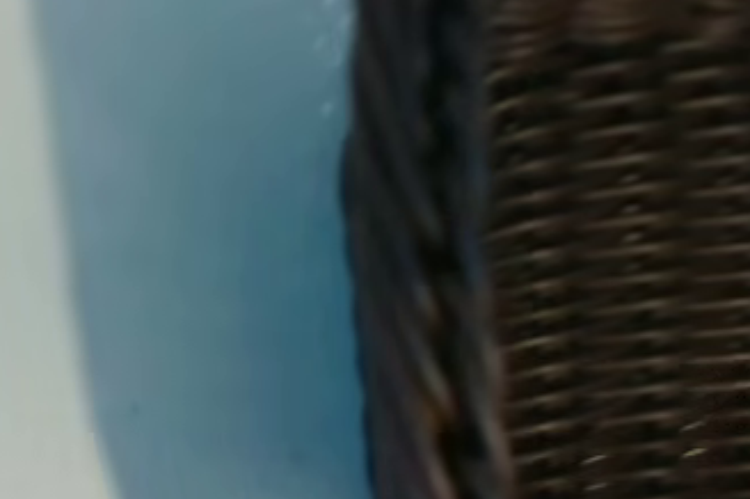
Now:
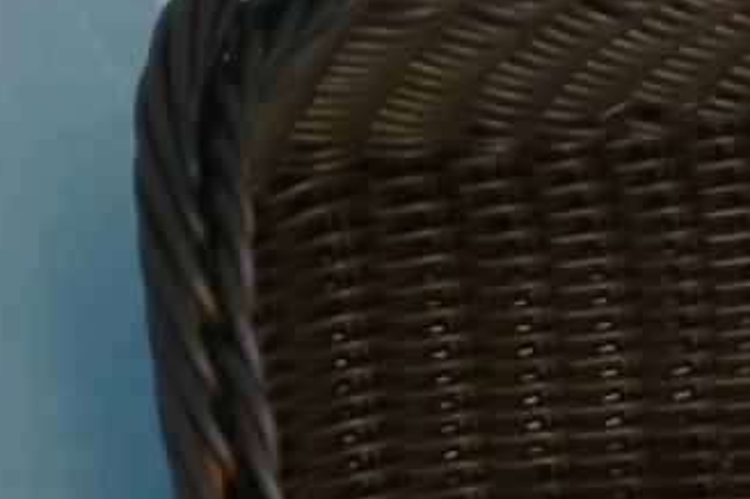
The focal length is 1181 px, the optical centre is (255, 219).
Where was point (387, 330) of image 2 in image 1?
[579, 239]
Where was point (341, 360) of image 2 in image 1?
[527, 272]
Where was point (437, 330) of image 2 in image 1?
[634, 239]
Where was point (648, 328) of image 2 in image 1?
out of view
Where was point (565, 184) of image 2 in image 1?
out of view
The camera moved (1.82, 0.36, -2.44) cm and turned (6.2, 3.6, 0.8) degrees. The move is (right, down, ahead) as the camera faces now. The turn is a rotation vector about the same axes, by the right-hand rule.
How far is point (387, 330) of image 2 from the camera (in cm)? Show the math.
Same point in image 1: (579, 239)
Lens distortion: small
Without the rotation = (579, 239) rotated by (-6.2, -3.6, -0.8) degrees = (504, 362)
Shift in x = 504 − 387 = 117 px
Pixels from centre = 504 − 255 = 249 px
Depth = (focal length × move right − pixels from centre × move ahead) ÷ shift = (1181 × 1.82 − 249 × (-2.44)) ÷ 117 = (2149.42 − (-607.56)) ÷ 117 = 2756.98 ÷ 117 = 23.6 cm
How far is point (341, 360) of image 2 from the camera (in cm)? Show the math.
Same point in image 1: (527, 272)
Lens distortion: small
Without the rotation = (527, 272) rotated by (-6.2, -3.6, -0.8) degrees = (454, 396)
Shift in x = 454 − 341 = 113 px
Pixels from centre = 454 − 255 = 199 px
Depth = (focal length × move right − pixels from centre × move ahead) ÷ shift = (1181 × 1.82 − 199 × (-2.44)) ÷ 113 = (2149.42 − (-485.56)) ÷ 113 = 2634.98 ÷ 113 = 23.3 cm
